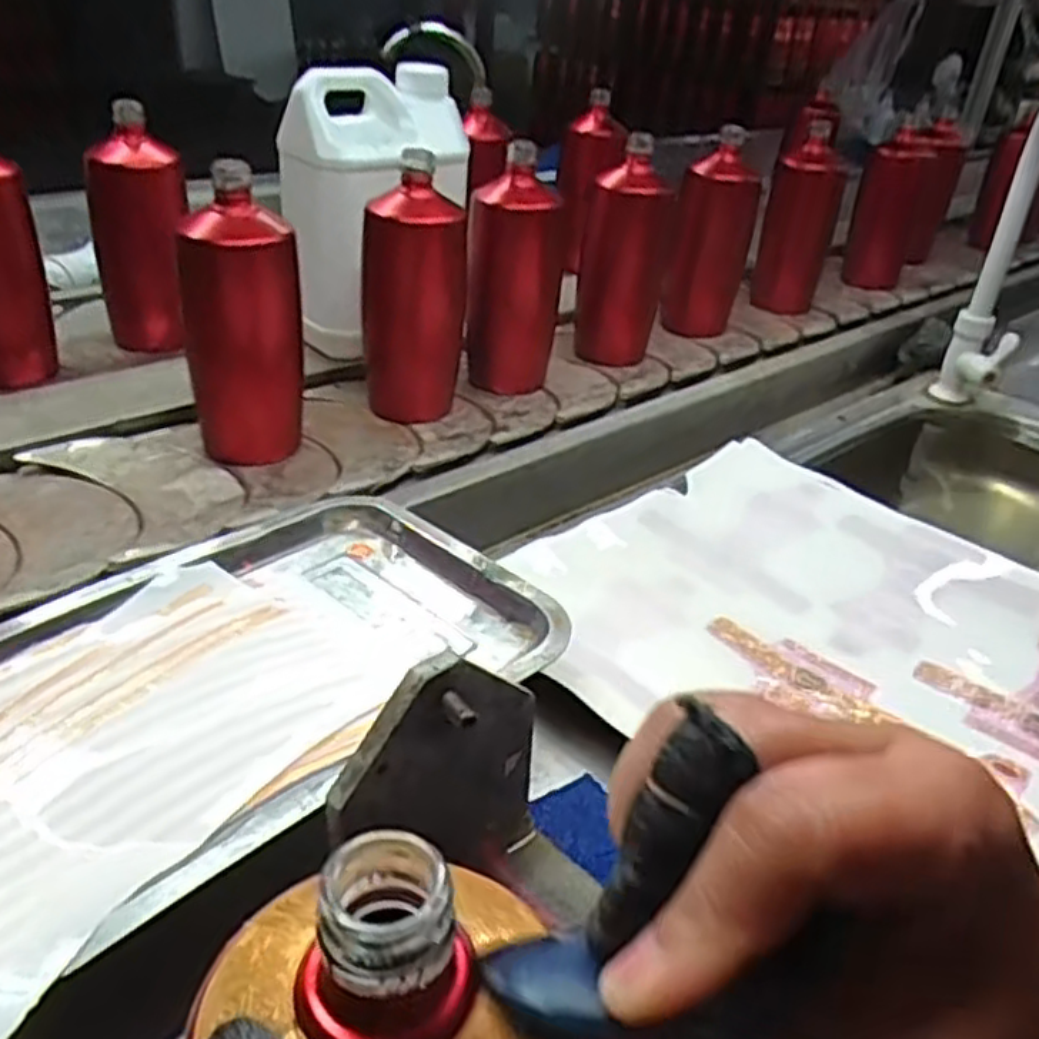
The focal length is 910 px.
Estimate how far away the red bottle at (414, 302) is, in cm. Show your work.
Endpoints: (412, 147), (412, 425)
Real span ≈ 22.7 cm
Span in pixels = 425 − 147 = 278 px
Distance = focal length × real span / span in pixels = 910 × 22.7 / 278 = 74.3 cm
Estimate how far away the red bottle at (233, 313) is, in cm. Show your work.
Endpoints: (229, 158), (254, 466)
Real span ≈ 22.4 cm
Span in pixels = √((254 − 229)² + (466 − 158)²) = 309 px
Distance = focal length × real span / span in pixels = 910 × 22.4 / 309 = 66.0 cm
